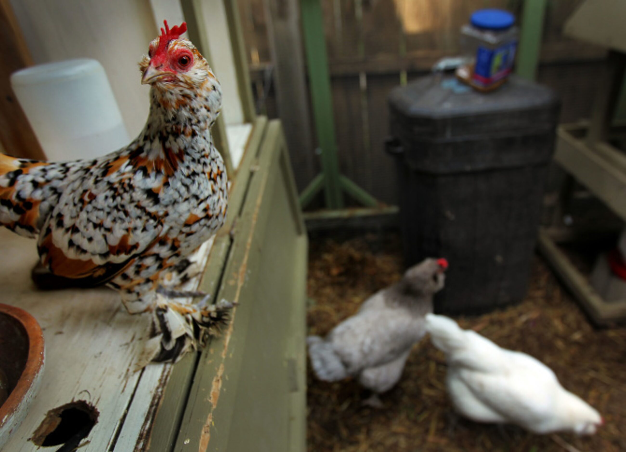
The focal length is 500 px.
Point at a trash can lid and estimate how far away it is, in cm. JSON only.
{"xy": [469, 100], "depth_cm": 154.7}
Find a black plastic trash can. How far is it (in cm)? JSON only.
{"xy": [472, 182], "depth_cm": 164.3}
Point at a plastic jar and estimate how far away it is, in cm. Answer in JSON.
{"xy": [489, 46], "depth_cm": 152.6}
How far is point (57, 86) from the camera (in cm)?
91.9
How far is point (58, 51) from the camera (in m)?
1.026
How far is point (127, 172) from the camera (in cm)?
79.5
